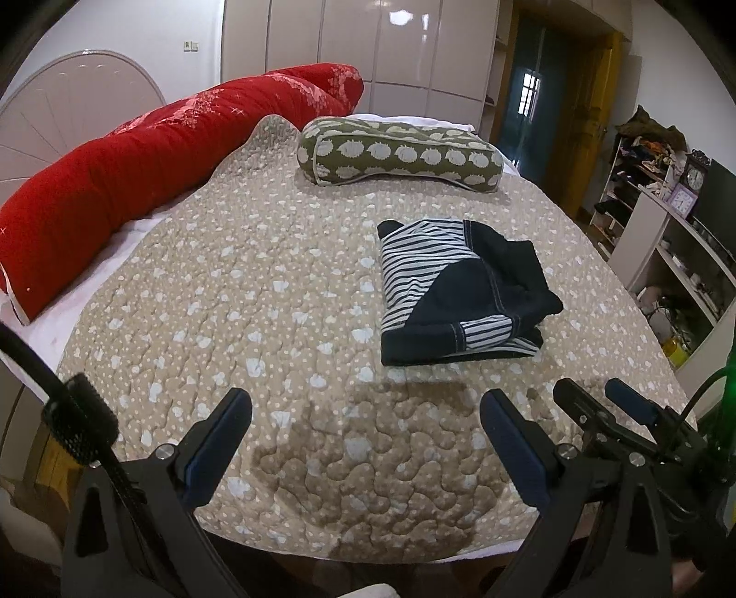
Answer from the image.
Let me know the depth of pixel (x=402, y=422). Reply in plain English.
I'd estimate 7.4 inches.
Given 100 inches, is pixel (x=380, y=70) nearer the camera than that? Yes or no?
Yes.
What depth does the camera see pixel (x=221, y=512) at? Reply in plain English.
Around 5.3 inches.
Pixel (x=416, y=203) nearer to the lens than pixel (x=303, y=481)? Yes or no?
No.
